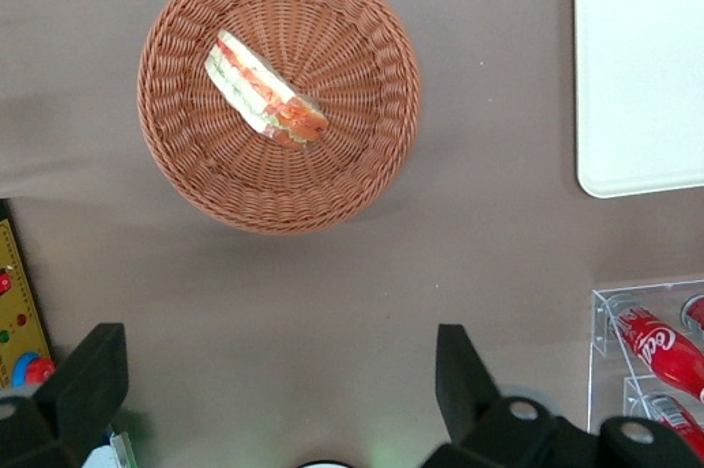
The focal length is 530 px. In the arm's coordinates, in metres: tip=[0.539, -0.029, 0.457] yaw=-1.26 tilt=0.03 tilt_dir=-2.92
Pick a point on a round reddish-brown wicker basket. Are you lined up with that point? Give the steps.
Round reddish-brown wicker basket: pixel (356, 143)
Spot straight below the gripper: (313, 130)
Error right in the picture ≈ 0.048 m
Error up in the picture ≈ -0.013 m
Picture right, in the arm's axes = (cos(yaw), sin(yaw)) = (cos(-1.26), sin(-1.26)) = (0.306, -0.952)
Picture up, in the arm's axes = (-sin(yaw), cos(yaw)) = (0.952, 0.306)
Move = error right · picture right + error up · picture up = 0.048 · (0.306, -0.952) + (-0.013) · (0.952, 0.306) = (0.002, -0.050) m
Target = tip + move = (0.539, -0.029) + (0.002, -0.050) = (0.541, -0.079) m
Distance to move = √(0.002² + (-0.050)²) = 0.050 m
Lined up (within 0.02 m)? 0.050 ≥ 0.02, so no
